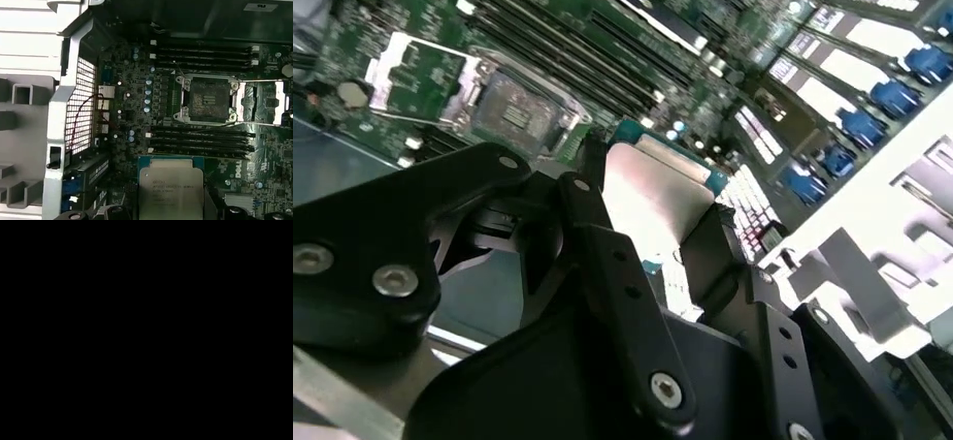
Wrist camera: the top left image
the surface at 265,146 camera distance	33.3 cm
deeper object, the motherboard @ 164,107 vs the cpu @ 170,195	The motherboard
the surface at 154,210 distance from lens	15.3 cm
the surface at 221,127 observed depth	33.6 cm
